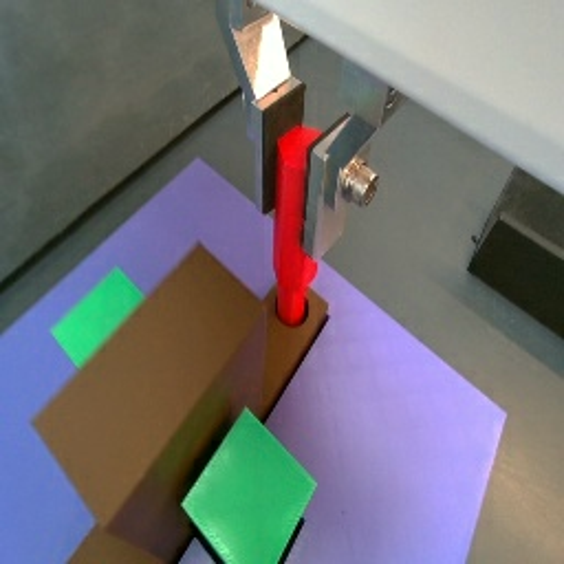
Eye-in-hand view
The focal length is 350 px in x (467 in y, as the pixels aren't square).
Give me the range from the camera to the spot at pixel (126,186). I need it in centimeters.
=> 31.0 centimeters
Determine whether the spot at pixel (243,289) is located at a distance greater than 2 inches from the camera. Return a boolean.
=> true
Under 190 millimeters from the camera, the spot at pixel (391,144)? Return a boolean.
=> false
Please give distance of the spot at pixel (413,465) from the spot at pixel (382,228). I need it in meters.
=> 0.178 meters
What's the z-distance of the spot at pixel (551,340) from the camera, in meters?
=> 0.263 meters
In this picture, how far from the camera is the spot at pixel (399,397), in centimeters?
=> 17.8 centimeters
